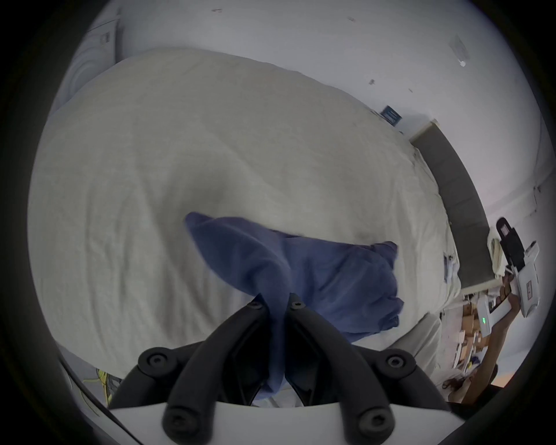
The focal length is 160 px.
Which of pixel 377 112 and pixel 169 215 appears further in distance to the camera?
pixel 377 112

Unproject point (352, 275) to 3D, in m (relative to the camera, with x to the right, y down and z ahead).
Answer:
(0.121, 0.086, 0.241)

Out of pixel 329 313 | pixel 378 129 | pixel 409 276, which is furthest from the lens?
pixel 378 129

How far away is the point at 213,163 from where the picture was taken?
0.842 ft

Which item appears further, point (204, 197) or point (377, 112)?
point (377, 112)

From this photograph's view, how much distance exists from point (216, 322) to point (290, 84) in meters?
0.77

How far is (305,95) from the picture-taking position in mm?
503

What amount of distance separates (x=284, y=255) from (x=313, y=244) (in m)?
0.05

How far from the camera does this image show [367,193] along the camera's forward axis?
389 millimetres

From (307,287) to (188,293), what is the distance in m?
0.17

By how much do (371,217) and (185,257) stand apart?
39.8 centimetres

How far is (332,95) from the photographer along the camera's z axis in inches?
24.69

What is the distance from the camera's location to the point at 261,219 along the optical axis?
0.26 meters

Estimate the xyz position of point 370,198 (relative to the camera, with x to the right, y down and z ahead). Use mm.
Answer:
(242, -64, 388)

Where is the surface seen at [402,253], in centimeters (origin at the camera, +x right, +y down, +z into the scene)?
(36.0, 9.0, 38.3)

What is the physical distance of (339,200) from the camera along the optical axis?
33.8 centimetres

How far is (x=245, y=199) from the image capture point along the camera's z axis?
257mm

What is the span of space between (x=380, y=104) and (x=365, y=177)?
905 mm

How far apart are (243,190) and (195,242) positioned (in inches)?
4.45

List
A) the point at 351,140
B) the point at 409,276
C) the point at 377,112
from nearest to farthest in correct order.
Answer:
the point at 409,276
the point at 351,140
the point at 377,112

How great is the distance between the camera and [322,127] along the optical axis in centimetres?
42.4

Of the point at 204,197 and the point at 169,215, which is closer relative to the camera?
the point at 169,215

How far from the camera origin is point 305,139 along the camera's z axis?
36.8 cm
